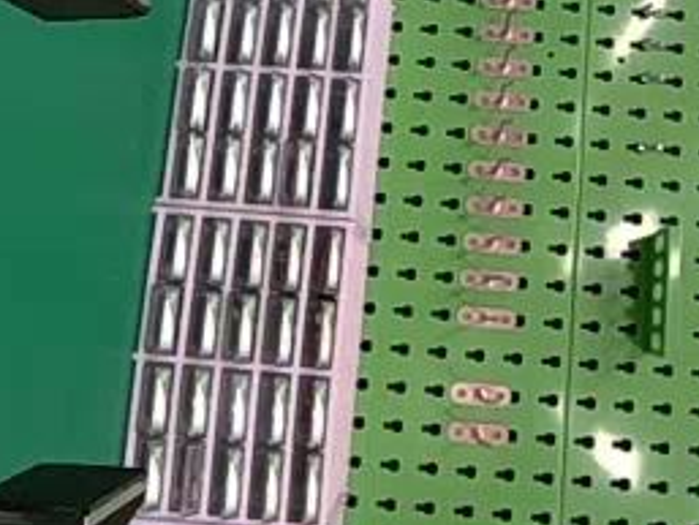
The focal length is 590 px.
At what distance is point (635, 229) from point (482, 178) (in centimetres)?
21.7

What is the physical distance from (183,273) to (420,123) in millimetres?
367

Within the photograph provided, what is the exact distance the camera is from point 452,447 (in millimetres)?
757

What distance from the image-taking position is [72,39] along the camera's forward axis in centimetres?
52.8

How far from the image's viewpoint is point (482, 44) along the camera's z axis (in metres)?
0.80

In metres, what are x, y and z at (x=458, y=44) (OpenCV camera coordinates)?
(0.154, -0.308, 0.807)

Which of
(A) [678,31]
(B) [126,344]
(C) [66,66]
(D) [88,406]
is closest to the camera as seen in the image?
(C) [66,66]

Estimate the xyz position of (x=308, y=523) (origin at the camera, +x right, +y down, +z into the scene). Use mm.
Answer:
(-40, 272, 633)

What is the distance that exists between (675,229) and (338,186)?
410 mm

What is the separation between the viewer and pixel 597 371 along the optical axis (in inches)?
28.96

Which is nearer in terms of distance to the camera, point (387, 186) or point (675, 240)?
point (675, 240)

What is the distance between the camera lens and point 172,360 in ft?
2.19

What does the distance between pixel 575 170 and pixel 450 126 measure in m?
0.18

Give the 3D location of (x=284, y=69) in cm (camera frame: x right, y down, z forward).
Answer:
(-7.2, -22.1, 68.2)

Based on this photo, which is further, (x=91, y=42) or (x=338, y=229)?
(x=338, y=229)

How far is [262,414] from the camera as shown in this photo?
650 mm

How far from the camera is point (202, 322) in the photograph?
0.67 metres

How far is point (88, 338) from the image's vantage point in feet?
1.95

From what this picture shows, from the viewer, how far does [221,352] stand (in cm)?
65.9

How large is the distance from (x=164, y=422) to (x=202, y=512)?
0.10 metres

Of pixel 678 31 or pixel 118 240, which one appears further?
pixel 678 31

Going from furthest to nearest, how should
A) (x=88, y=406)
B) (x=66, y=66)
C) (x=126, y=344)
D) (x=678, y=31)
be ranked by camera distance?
1. (x=678, y=31)
2. (x=126, y=344)
3. (x=88, y=406)
4. (x=66, y=66)

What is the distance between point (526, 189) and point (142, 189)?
47.0 cm
